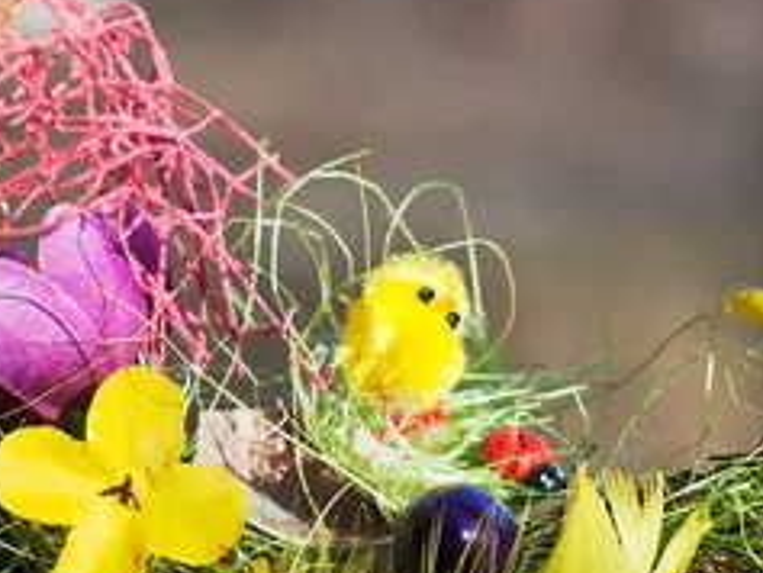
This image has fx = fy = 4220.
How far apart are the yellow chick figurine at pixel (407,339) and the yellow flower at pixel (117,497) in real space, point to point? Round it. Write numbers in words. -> Eight centimetres.
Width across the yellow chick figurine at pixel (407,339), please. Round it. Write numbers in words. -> Two centimetres.
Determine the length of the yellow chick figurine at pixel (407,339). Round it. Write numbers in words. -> Three centimetres.
